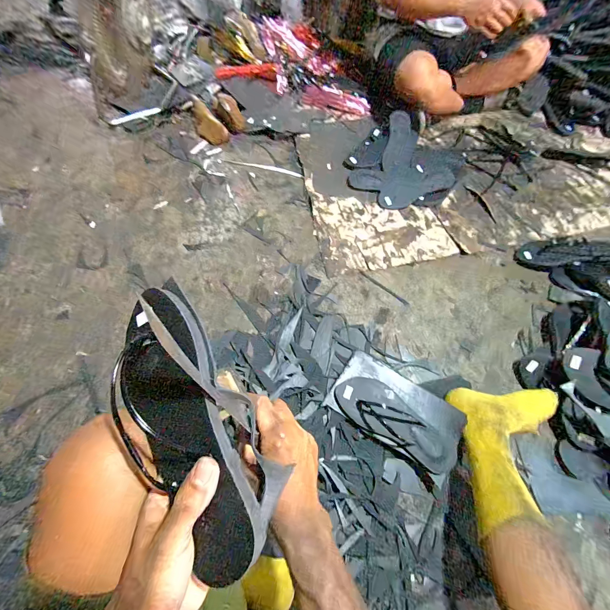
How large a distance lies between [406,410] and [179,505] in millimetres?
492

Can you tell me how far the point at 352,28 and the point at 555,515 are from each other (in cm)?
185.4

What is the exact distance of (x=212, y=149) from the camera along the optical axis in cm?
104.9

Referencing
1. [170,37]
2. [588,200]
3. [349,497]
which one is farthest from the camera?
[170,37]

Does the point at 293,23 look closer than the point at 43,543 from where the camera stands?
No

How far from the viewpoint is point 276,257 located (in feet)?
2.75

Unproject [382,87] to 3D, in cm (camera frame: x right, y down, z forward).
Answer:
(30.8, -86.8, 121.1)

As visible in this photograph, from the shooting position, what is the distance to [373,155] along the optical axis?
3.321 feet

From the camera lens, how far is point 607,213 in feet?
3.16

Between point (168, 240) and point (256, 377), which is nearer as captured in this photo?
point (256, 377)

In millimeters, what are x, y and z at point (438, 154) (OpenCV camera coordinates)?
(459, -516, 1041)

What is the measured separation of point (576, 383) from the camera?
2.012 feet

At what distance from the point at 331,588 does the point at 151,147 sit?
122.9 cm

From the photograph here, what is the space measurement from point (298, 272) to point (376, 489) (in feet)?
1.71

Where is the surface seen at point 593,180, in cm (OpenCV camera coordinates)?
(100.3, -43.3, 105.6)

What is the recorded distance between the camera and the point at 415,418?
23.93 inches

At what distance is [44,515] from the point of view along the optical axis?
0.25m

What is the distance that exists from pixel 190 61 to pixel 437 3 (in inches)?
38.65

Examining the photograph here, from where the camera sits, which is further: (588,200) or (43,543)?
(588,200)

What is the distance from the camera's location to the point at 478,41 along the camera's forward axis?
1029mm

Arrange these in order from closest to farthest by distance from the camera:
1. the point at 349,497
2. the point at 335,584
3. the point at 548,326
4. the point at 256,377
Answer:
the point at 335,584 < the point at 349,497 < the point at 256,377 < the point at 548,326

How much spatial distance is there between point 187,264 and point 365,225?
515 millimetres

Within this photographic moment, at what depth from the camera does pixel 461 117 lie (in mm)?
1195
